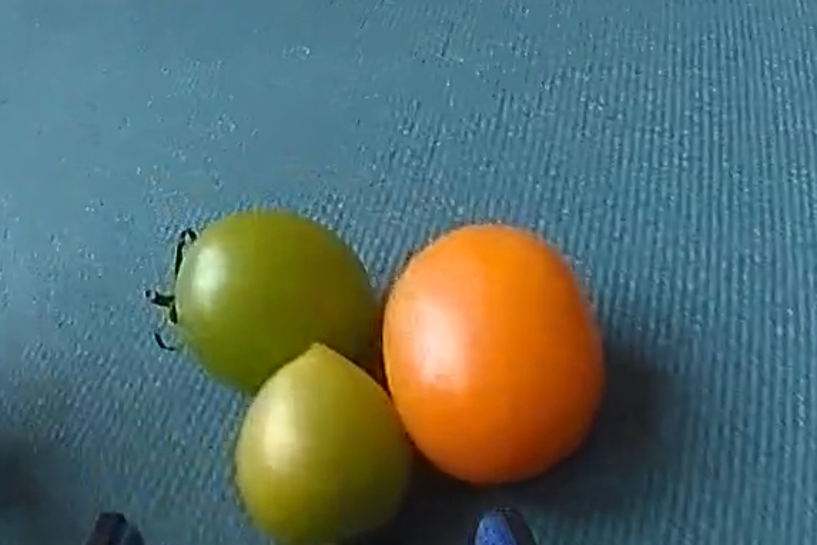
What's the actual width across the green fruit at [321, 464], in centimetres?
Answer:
2.9cm.
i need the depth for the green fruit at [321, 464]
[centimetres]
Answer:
13.0cm.
